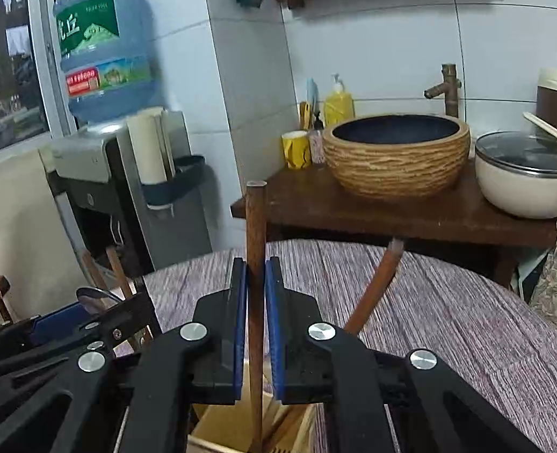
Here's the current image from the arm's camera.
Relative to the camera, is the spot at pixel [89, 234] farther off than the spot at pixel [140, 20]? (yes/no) yes
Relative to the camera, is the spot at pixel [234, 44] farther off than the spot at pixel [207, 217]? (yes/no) no
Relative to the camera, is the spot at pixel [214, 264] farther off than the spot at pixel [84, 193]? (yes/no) no
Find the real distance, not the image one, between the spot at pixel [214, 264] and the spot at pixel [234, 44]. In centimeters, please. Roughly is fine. about 59cm
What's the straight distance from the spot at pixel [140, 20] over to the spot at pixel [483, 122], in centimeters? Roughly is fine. about 106cm
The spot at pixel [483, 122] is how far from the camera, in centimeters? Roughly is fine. about 85cm
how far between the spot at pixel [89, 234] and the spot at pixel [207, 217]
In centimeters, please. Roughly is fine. about 39cm
